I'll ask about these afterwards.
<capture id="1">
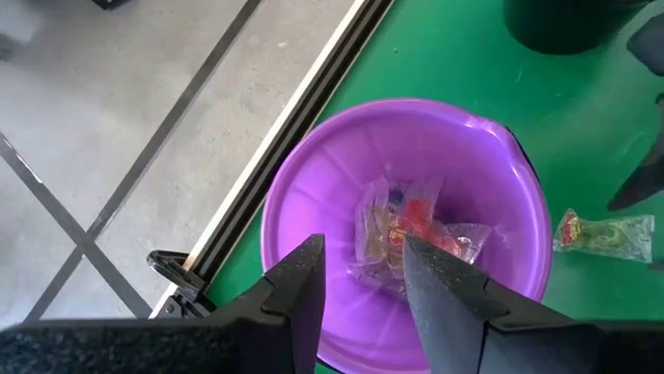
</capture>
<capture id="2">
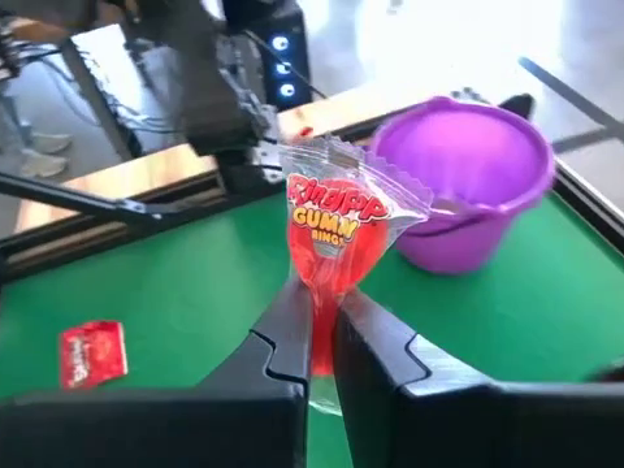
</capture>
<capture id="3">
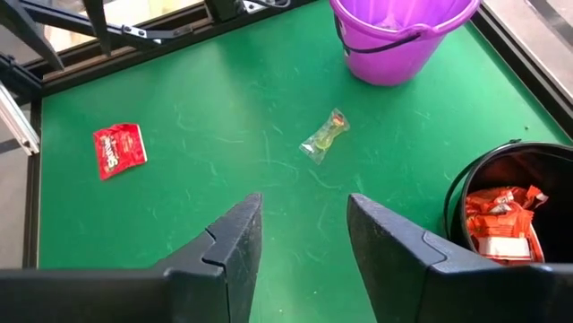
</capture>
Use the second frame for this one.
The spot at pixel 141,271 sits 54.0 cm from the camera.
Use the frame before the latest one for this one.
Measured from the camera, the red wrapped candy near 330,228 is 9.2 cm away.
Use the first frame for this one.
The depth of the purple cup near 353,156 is 25.5 cm.
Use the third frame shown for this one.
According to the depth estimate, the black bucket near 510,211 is 28.0 cm from the camera.
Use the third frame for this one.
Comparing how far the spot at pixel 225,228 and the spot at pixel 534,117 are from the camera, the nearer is the spot at pixel 225,228.
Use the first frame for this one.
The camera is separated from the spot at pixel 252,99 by 143.4 cm.
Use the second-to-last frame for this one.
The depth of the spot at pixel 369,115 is 68.5 cm.
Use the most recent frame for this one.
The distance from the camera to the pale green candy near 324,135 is 40.9 cm.
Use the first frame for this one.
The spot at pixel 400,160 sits 26.3 cm from the camera.
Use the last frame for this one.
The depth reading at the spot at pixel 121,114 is 47.5 cm.
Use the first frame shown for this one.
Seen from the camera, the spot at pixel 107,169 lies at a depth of 160.3 cm.
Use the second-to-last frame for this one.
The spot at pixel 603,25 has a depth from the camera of 233.2 cm.
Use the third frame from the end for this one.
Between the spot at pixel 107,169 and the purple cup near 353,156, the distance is 174.7 cm.
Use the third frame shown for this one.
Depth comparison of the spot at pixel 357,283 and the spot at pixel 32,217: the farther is the spot at pixel 32,217.
